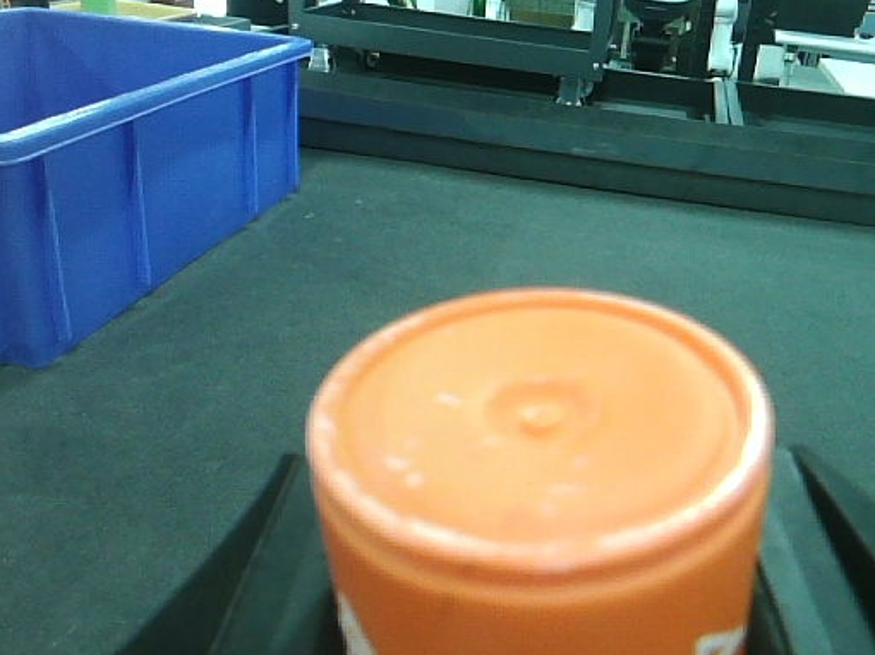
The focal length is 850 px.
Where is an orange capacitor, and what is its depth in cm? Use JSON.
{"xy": [539, 462], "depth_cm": 7.5}
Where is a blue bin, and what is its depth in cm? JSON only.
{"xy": [143, 136], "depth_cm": 66.7}
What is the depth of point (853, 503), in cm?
9.4
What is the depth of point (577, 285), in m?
0.808
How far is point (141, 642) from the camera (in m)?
0.076
